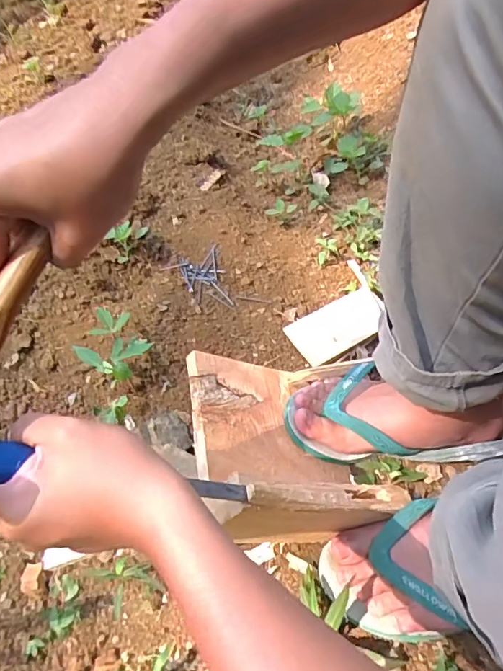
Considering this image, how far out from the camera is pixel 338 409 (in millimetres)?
544

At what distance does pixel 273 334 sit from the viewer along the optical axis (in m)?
0.66

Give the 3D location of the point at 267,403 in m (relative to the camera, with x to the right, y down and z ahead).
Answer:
(0.020, 0.079, 0.555)

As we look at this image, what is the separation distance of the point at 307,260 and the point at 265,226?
3.88 inches

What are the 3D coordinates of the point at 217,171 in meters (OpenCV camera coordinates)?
(-0.062, -0.304, 0.840)

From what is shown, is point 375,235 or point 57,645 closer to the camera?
point 57,645

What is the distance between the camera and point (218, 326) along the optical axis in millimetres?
662

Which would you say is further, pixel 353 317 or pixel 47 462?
pixel 353 317

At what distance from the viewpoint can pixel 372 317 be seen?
660 mm

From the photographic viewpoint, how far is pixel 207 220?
75.7cm

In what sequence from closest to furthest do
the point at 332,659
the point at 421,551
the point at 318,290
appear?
the point at 332,659
the point at 421,551
the point at 318,290

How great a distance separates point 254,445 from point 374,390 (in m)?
0.16

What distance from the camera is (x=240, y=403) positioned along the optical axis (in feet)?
1.74

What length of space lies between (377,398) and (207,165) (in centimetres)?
55.0

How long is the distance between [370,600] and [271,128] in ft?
3.26

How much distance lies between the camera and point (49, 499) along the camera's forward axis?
27.3cm

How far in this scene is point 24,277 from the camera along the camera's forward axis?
266mm

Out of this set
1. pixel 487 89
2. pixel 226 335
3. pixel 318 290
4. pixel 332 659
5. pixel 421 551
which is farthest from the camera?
pixel 318 290

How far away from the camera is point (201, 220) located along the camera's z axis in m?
0.76

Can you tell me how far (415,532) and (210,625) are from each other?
29.4 cm

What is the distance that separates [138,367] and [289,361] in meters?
0.21

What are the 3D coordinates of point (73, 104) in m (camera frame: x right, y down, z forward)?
(-0.089, -0.117, 0.229)
